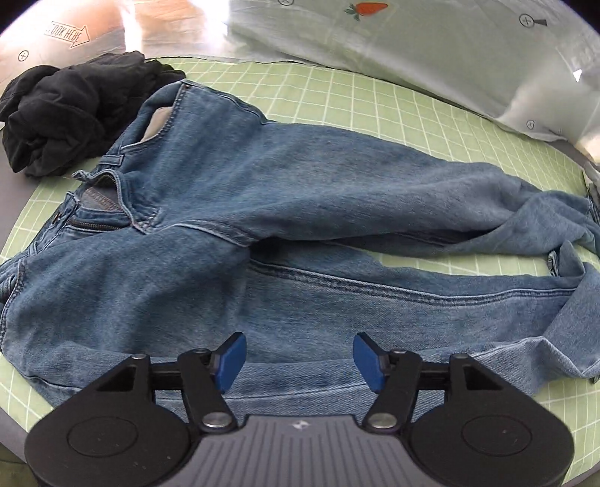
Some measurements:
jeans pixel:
(300, 210)
